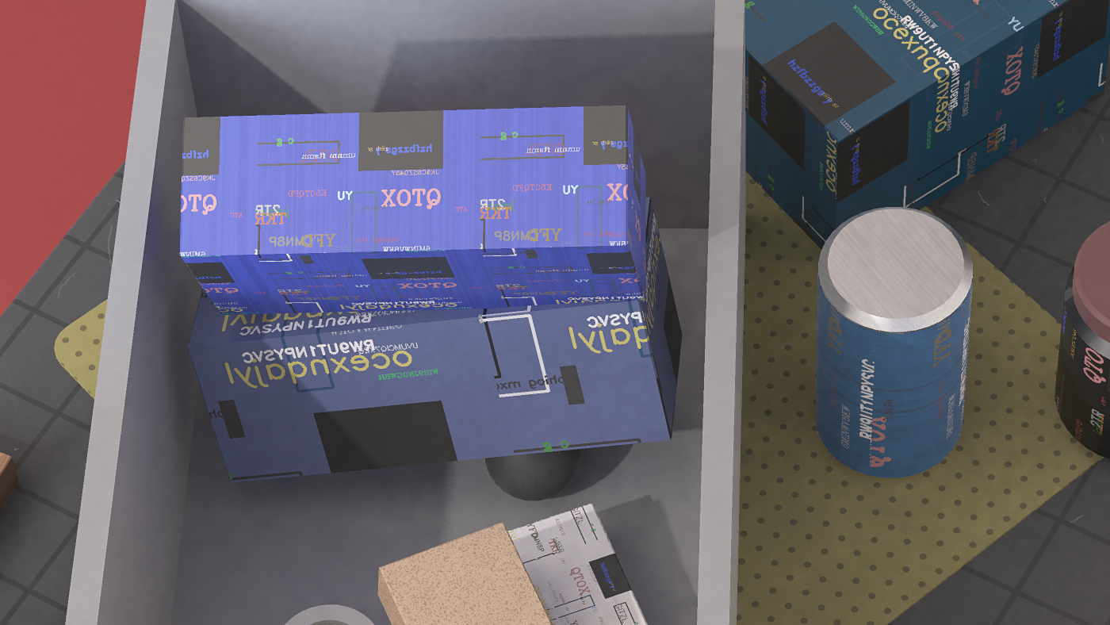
Would you say the box at (414, 209) lies more than 0.78 metres from where the camera is? (yes/no)

Yes.

What is the distance between the can at (892, 341) and the box at (414, 209), measured point to point? In meters, please. Number only.

0.22

depth from camera for point (75, 212)
In meters, please. Number only.

2.77

What distance separates the can at (892, 341) from the camera? In meters, please. Number only.

1.78

Please determine how far apart point (151, 271) and point (669, 596) are. In meters, please. Number only.

0.27

